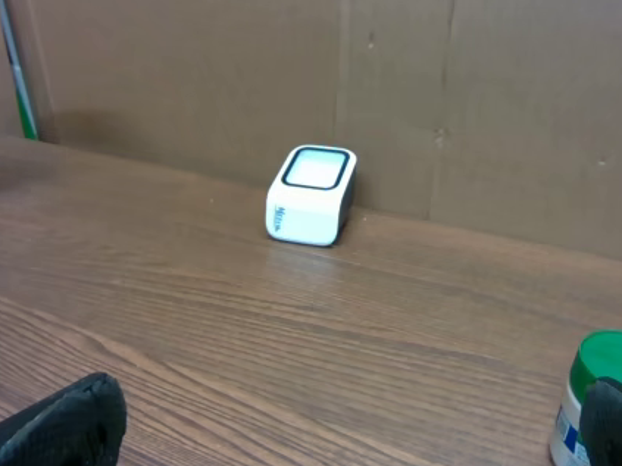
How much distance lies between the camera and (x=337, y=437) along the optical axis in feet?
1.054

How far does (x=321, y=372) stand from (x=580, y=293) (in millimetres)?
297

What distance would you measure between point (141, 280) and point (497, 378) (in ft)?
1.166

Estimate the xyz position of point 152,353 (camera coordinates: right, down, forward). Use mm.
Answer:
(-127, 98, 401)

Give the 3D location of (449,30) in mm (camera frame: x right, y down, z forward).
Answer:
(165, -241, 547)

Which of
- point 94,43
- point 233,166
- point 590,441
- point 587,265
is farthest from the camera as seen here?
point 94,43

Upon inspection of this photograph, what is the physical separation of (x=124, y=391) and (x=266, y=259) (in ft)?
0.722

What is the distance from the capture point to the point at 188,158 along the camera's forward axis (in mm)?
846

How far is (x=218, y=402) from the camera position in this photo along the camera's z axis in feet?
1.158

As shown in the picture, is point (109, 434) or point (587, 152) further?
point (587, 152)

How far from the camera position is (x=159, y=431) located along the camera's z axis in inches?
12.98

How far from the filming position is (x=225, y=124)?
0.775 meters

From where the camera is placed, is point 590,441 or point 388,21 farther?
point 388,21

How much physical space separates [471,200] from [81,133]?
2.501ft

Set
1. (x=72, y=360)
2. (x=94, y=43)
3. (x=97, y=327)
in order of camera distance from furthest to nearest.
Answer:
(x=94, y=43)
(x=97, y=327)
(x=72, y=360)

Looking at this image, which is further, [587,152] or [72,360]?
[587,152]

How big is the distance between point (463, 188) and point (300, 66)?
0.925 feet

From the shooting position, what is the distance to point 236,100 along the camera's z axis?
0.747 meters

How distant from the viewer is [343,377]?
374 mm

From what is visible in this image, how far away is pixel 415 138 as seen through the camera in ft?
2.037

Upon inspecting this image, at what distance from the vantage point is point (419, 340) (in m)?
0.412

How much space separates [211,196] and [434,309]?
399 mm

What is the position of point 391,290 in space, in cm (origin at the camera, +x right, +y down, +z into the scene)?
(8.4, 5.9, 48.7)
